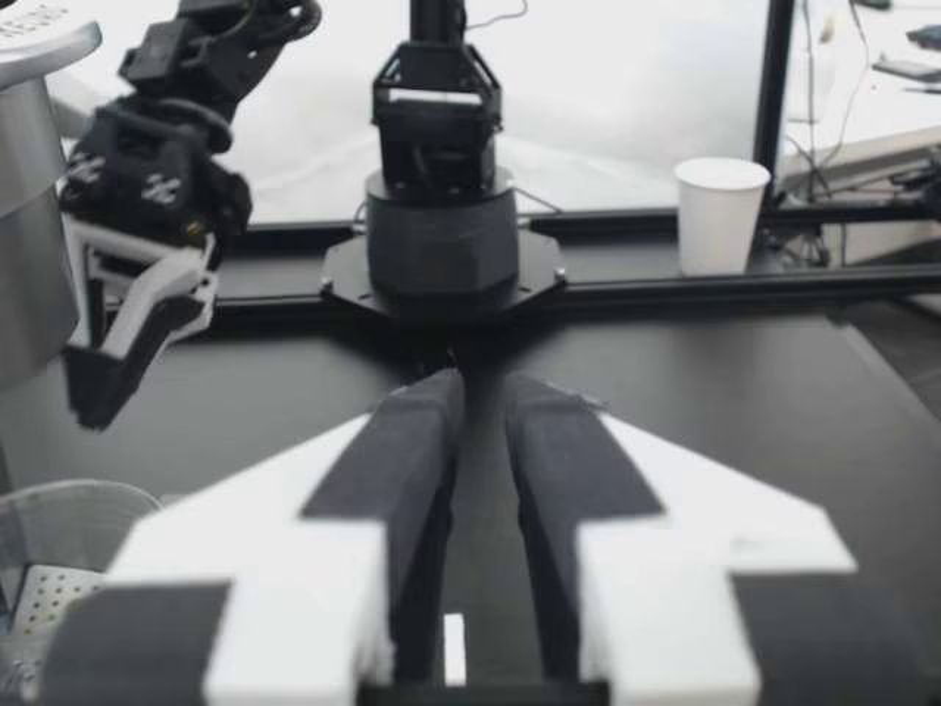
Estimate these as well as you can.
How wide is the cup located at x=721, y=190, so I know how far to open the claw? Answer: 6.0 cm.
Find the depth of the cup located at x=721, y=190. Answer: 72.9 cm.
